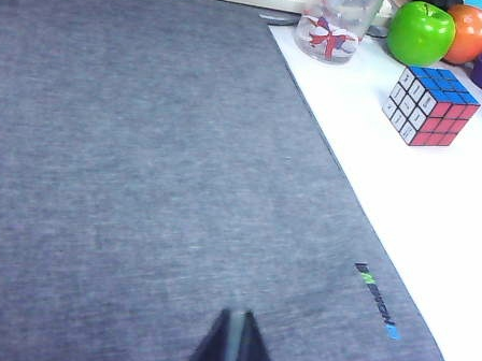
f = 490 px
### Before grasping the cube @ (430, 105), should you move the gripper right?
yes

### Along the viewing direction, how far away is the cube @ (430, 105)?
around 45.5 cm

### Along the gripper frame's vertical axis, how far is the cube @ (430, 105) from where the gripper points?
down by 12.7 cm

